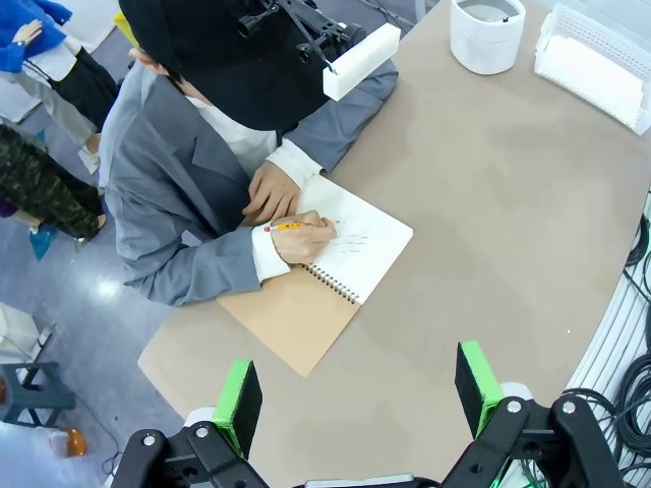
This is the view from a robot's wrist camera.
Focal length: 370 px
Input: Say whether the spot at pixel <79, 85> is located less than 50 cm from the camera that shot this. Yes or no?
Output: no
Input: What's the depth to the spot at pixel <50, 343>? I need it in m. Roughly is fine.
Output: 1.71 m
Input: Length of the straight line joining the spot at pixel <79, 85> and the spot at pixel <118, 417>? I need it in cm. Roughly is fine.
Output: 158 cm
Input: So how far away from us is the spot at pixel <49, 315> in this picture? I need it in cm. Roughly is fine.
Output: 177 cm
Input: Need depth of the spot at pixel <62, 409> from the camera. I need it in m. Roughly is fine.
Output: 1.57 m
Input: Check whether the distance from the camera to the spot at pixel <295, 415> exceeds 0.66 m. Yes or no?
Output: no
